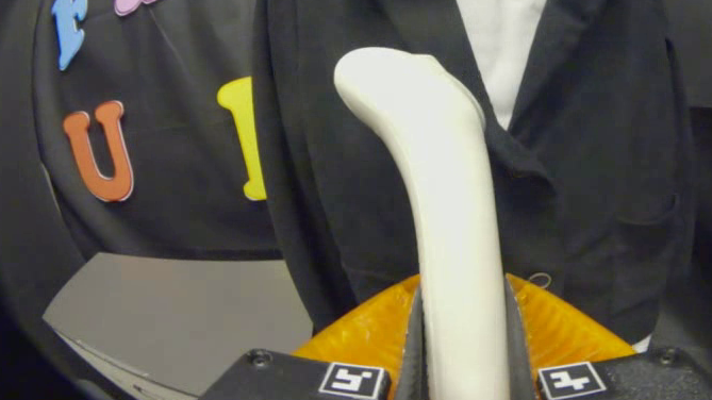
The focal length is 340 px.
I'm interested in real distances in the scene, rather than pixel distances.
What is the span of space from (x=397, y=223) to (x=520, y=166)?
102 mm

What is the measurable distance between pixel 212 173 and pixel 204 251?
10.49 inches

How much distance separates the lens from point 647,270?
0.803ft

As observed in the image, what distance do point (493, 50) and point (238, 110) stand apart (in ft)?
2.03

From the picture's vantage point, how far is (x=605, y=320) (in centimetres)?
26.1

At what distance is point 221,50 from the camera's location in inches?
25.58

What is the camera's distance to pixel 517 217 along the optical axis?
0.777ft

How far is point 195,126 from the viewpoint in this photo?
28.83 inches

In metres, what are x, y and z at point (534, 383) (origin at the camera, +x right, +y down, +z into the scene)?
(0.037, 0.055, 0.065)

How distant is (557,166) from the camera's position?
0.737 feet

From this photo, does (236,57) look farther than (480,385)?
Yes

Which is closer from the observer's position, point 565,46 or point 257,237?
point 565,46

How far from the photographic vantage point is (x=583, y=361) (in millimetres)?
68

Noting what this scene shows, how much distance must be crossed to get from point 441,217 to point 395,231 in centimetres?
14.0

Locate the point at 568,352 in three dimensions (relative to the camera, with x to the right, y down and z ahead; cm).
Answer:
(5.3, 5.3, 7.4)

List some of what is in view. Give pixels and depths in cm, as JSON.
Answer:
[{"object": "dark jacket", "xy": [600, 103], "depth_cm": 20.7}, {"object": "cream garment steamer", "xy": [441, 178], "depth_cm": 12.0}, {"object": "white inner panel", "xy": [502, 7], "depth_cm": 20.3}]

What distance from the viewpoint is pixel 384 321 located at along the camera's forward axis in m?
0.11

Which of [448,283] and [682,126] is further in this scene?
[682,126]
